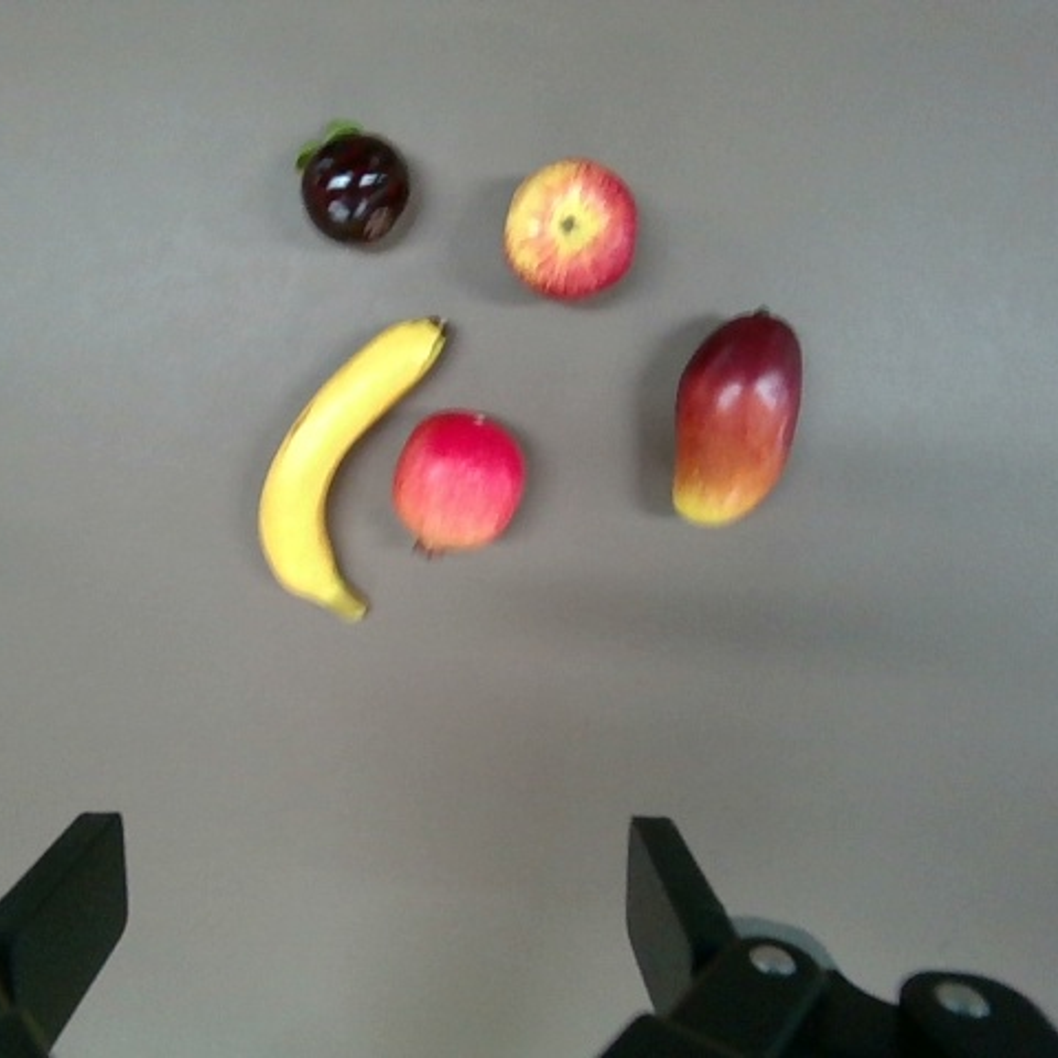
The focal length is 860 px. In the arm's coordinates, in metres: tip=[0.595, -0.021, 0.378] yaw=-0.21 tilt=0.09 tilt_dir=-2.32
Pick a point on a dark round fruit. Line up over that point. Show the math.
Dark round fruit: at (358, 175)
Where the gripper would land: (441, 539)
Error right in the image ≈ -0.039 m
Error up in the image ≈ 0.206 m
Image right, in the arm's axes = (cos(yaw), sin(yaw)) = (cos(-0.21), sin(-0.21)) = (0.978, -0.208)
Image up, in the arm's axes = (-sin(yaw), cos(yaw)) = (0.208, 0.978)
Move = error right × image right + error up × image up = -0.039 × (0.978, -0.208) + 0.206 × (0.208, 0.978) = (0.005, 0.210) m
Target = tip + move = (0.595, -0.021) + (0.005, 0.210) = (0.600, 0.189) m
Length of the move = √(0.005² + 0.210²) = 0.210 m
Lined up before the move (within 0.02 m)? 0.210 ≥ 0.02, so no
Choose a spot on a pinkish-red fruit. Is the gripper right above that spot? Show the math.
Pinkish-red fruit: at (459, 474)
Where the gripper would land: (441, 539)
Error right in the image ≈ 0.014 m
Error up in the image ≈ 0.047 m
Image right, in the arm's axes = (cos(yaw), sin(yaw)) = (cos(-0.21), sin(-0.21)) = (0.978, -0.208)
Image up, in the arm's axes = (-sin(yaw), cos(yaw)) = (0.208, 0.978)
Move = error right × image right + error up × image up = 0.014 × (0.978, -0.208) + 0.047 × (0.208, 0.978) = (0.023, 0.043) m
Target = tip + move = (0.595, -0.021) + (0.023, 0.043) = (0.618, 0.022) m
Length of the move = √(0.023² + 0.043²) = 0.049 m
Lined up (within 0.02 m)? 0.049 ≥ 0.02, so no
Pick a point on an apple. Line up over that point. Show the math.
Apple: at (571, 219)
Where the gripper would land: (441, 539)
Error right in the image ≈ 0.073 m
Error up in the image ≈ 0.179 m
Image right, in the arm's axes = (cos(yaw), sin(yaw)) = (cos(-0.21), sin(-0.21)) = (0.978, -0.208)
Image up, in the arm's axes = (-sin(yaw), cos(yaw)) = (0.208, 0.978)
Move = error right × image right + error up × image up = 0.073 × (0.978, -0.208) + 0.179 × (0.208, 0.978) = (0.109, 0.160) m
Target = tip + move = (0.595, -0.021) + (0.109, 0.160) = (0.704, 0.139) m
Length of the move = √(0.109² + 0.160²) = 0.194 m
Lined up before the move (within 0.02 m)? 0.194 ≥ 0.02, so no
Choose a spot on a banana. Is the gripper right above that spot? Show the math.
Banana: at (395, 358)
Where the gripper would land: (441, 539)
Error right in the image ≈ -0.023 m
Error up in the image ≈ 0.111 m
Image right, in the arm's axes = (cos(yaw), sin(yaw)) = (cos(-0.21), sin(-0.21)) = (0.978, -0.208)
Image up, in the arm's axes = (-sin(yaw), cos(yaw)) = (0.208, 0.978)
Move = error right × image right + error up × image up = -0.023 × (0.978, -0.208) + 0.111 × (0.208, 0.978) = (0.001, 0.113) m
Target = tip + move = (0.595, -0.021) + (0.001, 0.113) = (0.596, 0.092) m
Length of the move = √(0.001² + 0.113²) = 0.113 m
Lined up (within 0.02 m)? 0.113 ≥ 0.02, so no
